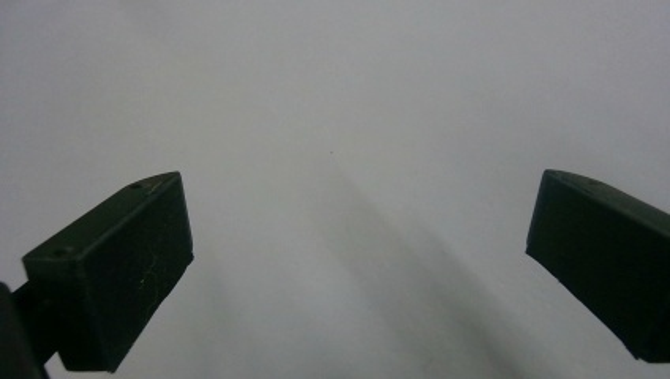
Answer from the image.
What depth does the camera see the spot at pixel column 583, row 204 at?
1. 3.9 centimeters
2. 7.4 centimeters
2

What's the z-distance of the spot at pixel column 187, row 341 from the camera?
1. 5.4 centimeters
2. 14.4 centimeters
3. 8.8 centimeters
2

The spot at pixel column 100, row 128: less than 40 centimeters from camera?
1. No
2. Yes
2

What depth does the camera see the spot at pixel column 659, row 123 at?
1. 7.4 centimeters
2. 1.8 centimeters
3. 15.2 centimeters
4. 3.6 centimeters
3

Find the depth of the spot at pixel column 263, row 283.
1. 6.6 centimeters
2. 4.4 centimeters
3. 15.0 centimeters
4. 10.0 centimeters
3

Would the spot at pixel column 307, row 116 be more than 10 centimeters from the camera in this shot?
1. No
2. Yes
2

